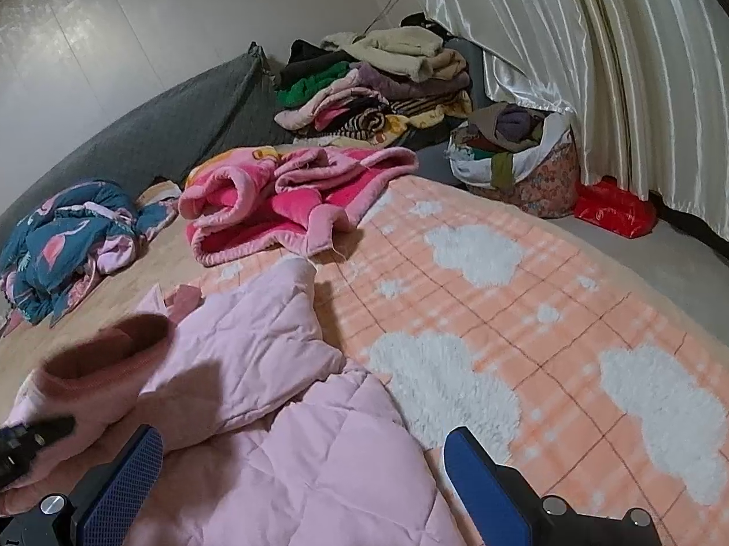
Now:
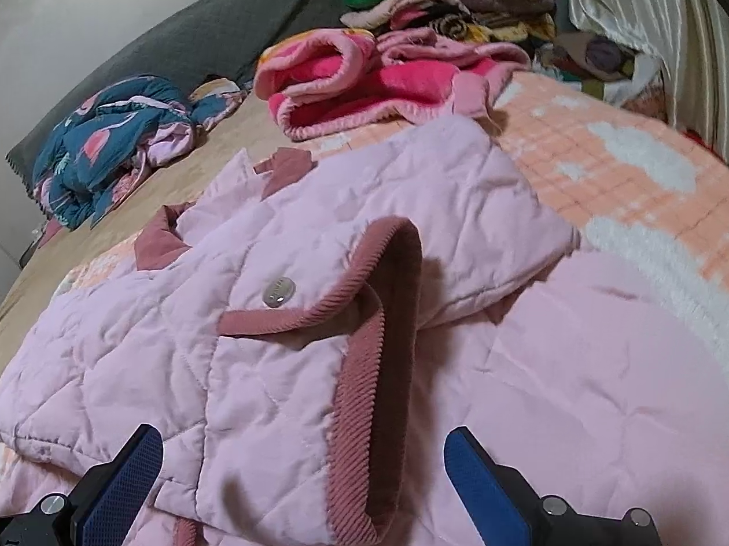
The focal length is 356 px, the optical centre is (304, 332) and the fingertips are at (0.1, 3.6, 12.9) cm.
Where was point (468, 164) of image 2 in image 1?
[267, 316]
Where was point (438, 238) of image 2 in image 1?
[229, 377]
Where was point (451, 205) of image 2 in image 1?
[244, 352]
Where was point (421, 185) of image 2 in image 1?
[233, 336]
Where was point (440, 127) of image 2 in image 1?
[270, 278]
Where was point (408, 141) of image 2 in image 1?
[246, 292]
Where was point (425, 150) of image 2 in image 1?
[247, 304]
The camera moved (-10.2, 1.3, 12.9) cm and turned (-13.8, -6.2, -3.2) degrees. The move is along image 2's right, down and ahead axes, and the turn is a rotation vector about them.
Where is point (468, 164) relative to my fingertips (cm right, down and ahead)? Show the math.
In image 1: (267, 316)
Lens distortion: too large to triangulate
Depth by eye: about 19.4 cm
Right of the camera: about 10.7 cm
Down from the camera: about -10.9 cm
From the fingertips = (right, down, depth) - fingertips = (10.7, -10.9, 19.4) - (0.1, 3.6, 12.9) = (10.6, -14.5, 6.5) cm
Would the fingertips close on that exact spot? no
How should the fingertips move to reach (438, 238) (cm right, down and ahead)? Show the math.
In image 1: (229, 377)
Lens distortion: too large to triangulate
Depth by eye: about 17.5 cm
Right of the camera: about 7.1 cm
Down from the camera: about -5.0 cm
From the fingertips = (right, down, depth) - fingertips = (7.1, -5.0, 17.5) - (0.1, 3.6, 12.9) = (7.0, -8.6, 4.6) cm
Would the fingertips close on that exact spot? no
